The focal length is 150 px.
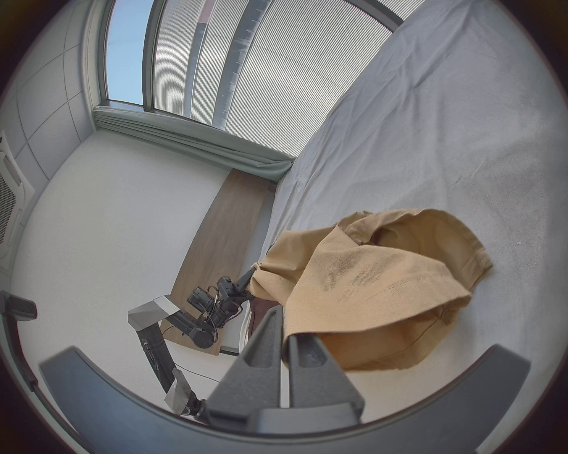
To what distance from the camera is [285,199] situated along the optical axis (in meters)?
0.99

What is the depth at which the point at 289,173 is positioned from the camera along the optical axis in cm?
121.5

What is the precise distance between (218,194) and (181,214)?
35.3 cm

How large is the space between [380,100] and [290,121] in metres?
0.85

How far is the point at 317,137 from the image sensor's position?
0.90m

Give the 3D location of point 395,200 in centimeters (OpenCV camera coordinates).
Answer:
(20.8, -4.9, 24.2)

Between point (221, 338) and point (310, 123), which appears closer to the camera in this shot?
point (221, 338)

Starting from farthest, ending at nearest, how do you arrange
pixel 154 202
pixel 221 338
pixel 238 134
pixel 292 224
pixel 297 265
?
pixel 238 134 > pixel 154 202 > pixel 221 338 > pixel 292 224 > pixel 297 265

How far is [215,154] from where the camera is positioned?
1224 mm

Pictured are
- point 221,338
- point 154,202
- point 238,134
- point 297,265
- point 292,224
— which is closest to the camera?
point 297,265

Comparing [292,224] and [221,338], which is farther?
[221,338]

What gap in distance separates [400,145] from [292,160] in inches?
43.83

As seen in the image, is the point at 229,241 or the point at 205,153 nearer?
the point at 229,241

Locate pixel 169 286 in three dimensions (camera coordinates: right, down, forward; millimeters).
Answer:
(-740, 386, 815)

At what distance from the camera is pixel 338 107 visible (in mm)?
729

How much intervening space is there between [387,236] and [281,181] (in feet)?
4.10

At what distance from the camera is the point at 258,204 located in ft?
4.36

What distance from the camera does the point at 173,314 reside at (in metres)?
0.31

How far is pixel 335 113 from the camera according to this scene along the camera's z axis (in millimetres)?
736

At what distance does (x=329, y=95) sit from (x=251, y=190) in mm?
1003

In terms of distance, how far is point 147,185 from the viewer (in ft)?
3.37

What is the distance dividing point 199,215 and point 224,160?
0.54 metres

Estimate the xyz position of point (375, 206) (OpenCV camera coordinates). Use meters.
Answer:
(0.191, -0.044, 0.288)
